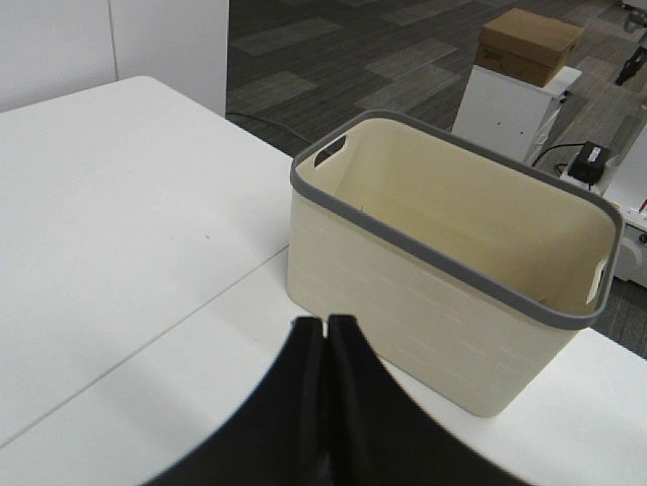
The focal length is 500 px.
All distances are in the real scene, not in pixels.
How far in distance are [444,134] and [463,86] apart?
2.758 metres

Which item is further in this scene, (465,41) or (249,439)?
(465,41)

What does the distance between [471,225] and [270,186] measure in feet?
1.176

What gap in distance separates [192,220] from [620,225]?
0.593m

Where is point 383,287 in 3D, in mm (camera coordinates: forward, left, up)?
(577, -69, -51)

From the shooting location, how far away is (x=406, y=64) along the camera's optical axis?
3.344 meters

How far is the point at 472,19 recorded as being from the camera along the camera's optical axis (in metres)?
4.315

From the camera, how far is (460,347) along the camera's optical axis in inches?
22.04

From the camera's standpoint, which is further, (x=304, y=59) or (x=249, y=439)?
(x=304, y=59)

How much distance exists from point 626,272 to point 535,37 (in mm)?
1049

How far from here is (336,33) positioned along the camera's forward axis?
3.586 meters

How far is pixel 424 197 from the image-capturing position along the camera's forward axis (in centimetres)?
75.0

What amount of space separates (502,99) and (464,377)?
6.448 ft

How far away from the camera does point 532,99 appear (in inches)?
86.04

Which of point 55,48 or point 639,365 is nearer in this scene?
point 639,365

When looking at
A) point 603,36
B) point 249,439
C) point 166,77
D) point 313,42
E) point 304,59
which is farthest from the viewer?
point 603,36

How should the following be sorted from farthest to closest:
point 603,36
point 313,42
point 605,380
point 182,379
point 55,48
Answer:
point 603,36 > point 313,42 > point 55,48 > point 605,380 > point 182,379

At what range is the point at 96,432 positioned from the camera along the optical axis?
0.530m

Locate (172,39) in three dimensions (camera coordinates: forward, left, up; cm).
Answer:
(123.2, 37.5, 50.8)

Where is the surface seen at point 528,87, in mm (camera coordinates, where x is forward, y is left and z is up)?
(2166, -892, 675)

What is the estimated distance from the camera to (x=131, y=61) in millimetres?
1152

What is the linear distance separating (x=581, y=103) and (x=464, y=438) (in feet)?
10.663

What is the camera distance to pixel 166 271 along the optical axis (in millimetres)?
706
